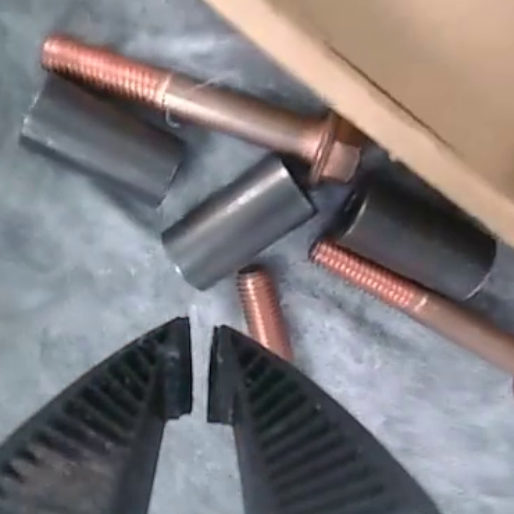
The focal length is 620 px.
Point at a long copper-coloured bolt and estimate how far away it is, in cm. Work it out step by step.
Pixel: (193, 107)
Opposite edges: (56, 36), (358, 159)
Size in the image = sqrt((358 - 56)**2 + (159 - 36)**2) = 326 px
Physical size ~ 7.4 cm
Depth = focal length * physical size / size in the image = 620 * 7.4 / 326 = 14.1 cm
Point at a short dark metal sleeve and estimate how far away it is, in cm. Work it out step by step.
Pixel: (238, 222)
Opposite edges: (178, 265), (298, 180)
Size in the image = sqrt((298 - 178)**2 + (265 - 180)**2) = 147 px
Physical size ~ 3.4 cm
Depth = focal length * physical size / size in the image = 620 * 3.4 / 147 = 14.3 cm
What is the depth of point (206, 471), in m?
0.177
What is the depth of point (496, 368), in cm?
16.6
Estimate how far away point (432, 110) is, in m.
0.147
